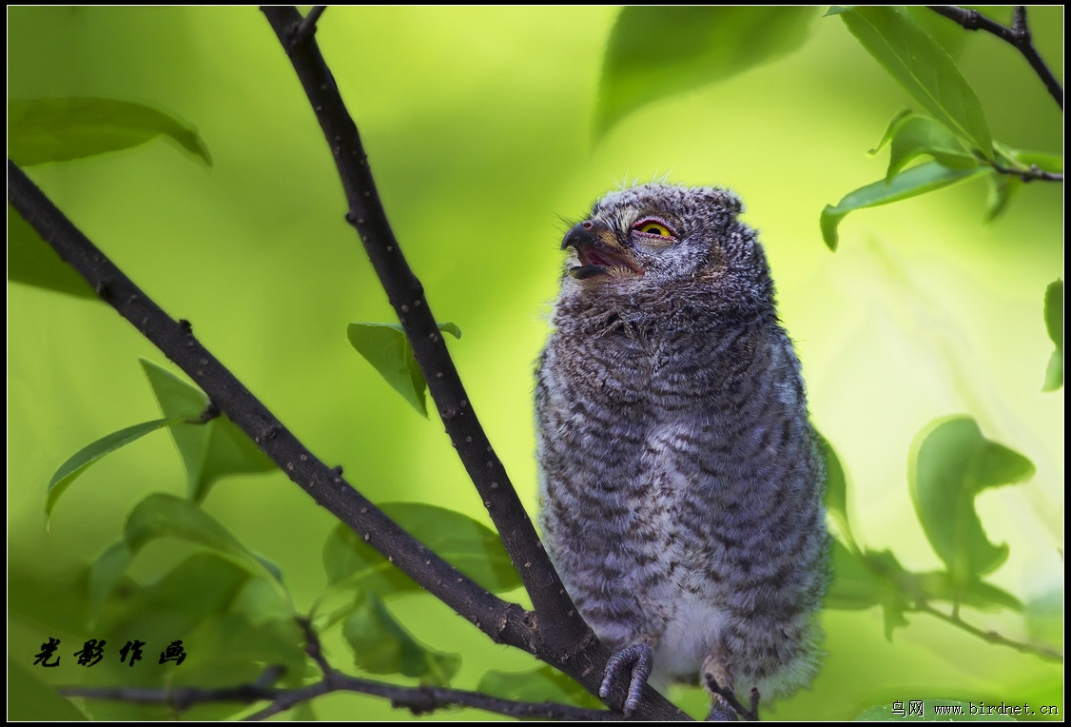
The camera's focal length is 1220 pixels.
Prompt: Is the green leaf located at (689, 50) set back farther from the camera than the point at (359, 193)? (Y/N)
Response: Y.

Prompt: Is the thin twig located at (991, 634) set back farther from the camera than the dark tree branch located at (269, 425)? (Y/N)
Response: Y.

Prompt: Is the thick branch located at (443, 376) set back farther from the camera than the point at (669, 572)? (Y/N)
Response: N.

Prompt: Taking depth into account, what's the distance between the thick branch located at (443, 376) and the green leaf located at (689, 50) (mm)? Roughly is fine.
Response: 128 mm.

